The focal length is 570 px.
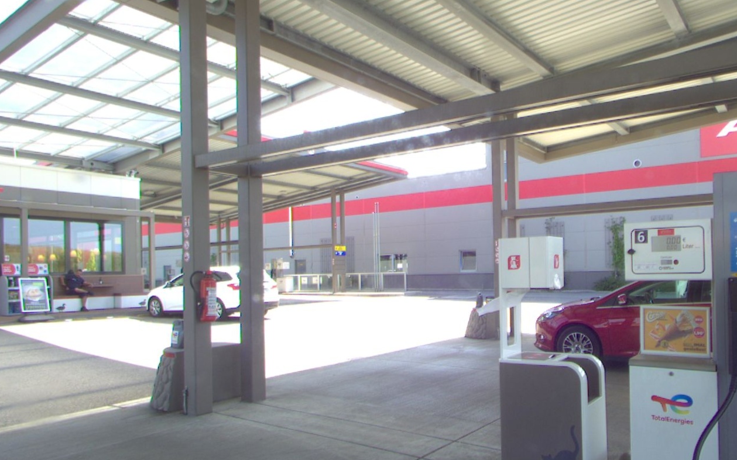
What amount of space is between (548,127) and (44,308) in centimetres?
1640

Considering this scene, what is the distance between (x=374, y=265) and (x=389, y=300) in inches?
526

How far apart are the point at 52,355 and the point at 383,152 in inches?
322

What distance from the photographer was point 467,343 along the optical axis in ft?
35.7

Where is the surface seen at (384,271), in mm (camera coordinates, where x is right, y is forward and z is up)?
(1181, 38654, -2686)

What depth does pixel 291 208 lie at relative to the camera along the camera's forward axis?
44.2 meters

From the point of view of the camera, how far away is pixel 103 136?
58.0 ft

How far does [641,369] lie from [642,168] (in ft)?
76.3

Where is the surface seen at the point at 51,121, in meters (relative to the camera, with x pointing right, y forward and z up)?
(-9.79, 19.42, 3.21)

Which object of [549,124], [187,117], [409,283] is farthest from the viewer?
[409,283]

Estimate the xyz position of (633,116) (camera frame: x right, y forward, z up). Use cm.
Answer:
(190, 399, 79)

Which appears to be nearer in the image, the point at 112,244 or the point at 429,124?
the point at 429,124

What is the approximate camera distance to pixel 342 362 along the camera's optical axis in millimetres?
9028

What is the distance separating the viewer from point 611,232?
29.1m

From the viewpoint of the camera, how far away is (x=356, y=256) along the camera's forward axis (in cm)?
4017

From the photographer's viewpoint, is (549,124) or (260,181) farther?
(260,181)

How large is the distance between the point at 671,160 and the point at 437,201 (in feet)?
45.7

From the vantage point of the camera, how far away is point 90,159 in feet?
66.4

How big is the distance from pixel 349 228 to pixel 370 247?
226 centimetres

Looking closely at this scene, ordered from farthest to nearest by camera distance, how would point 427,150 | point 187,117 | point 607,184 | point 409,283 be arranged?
point 409,283 > point 607,184 > point 187,117 > point 427,150

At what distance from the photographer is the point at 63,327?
15.2m

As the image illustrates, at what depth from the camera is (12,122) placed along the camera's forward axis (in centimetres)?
1598
